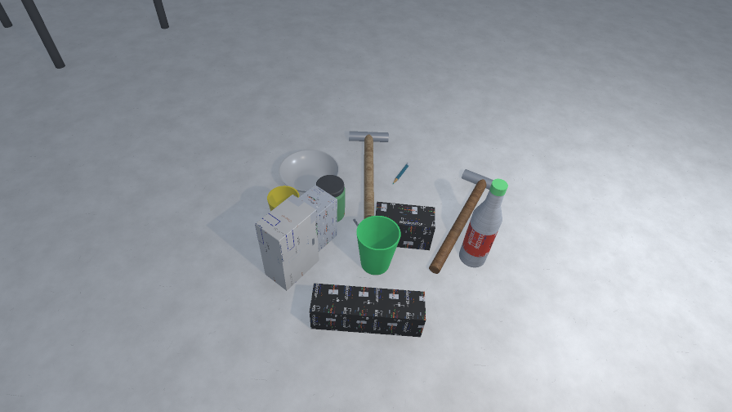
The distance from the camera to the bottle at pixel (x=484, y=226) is 89 cm.
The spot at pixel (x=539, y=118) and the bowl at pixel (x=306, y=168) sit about 74 cm from each other.
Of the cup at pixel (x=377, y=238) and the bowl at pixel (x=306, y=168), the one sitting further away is the bowl.
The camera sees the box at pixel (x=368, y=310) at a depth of 83 cm.
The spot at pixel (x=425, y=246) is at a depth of 101 cm.
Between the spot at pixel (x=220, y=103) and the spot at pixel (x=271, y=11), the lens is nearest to the spot at pixel (x=220, y=103).
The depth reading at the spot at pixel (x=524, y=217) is 110 cm.
